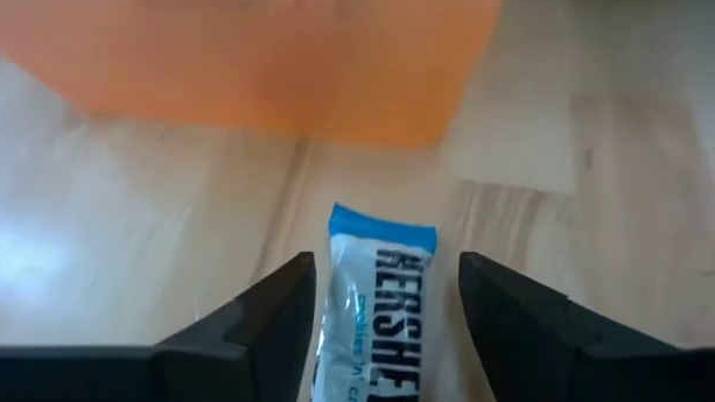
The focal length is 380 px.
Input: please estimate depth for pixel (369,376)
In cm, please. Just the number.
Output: 9.5
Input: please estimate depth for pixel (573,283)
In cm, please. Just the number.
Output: 11.4
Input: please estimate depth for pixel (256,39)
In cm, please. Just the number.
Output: 10.3
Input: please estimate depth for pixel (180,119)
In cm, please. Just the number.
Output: 15.3
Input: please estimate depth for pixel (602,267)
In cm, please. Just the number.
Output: 11.6
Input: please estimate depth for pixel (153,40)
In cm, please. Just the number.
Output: 11.0
